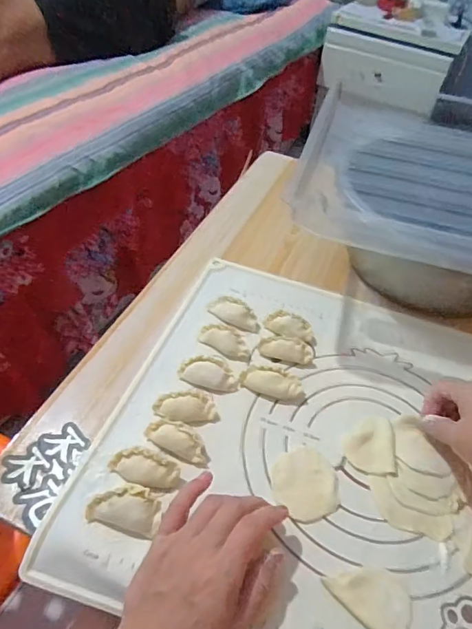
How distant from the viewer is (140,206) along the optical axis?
1037 millimetres

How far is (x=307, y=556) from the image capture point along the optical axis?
1.185ft

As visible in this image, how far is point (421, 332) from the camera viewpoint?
0.547 m

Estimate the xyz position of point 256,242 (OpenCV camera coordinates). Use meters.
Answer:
(0.029, -0.100, 0.633)

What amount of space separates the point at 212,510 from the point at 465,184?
18.51 inches

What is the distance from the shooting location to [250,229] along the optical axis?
64.9 cm

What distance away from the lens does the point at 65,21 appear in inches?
41.97

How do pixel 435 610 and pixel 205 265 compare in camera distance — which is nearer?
pixel 435 610

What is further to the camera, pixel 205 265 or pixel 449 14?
pixel 449 14

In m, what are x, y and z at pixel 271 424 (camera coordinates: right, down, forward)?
(0.034, 0.106, 0.439)

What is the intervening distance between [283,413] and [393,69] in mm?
1549

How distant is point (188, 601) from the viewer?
28.9cm

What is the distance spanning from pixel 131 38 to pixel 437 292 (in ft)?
3.571

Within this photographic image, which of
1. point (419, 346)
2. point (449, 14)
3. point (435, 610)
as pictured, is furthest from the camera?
point (449, 14)

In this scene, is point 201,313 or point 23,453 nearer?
point 23,453

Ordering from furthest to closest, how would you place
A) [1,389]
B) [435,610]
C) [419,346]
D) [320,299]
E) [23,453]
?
[1,389], [320,299], [419,346], [23,453], [435,610]

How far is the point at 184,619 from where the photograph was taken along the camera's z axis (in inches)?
11.18

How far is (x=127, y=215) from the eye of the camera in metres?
1.008

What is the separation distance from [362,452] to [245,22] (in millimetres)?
1509

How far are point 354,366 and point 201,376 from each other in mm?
169

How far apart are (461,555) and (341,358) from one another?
20.9cm

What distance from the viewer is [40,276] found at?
0.847 meters

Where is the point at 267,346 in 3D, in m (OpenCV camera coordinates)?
(0.035, 0.035, 0.493)
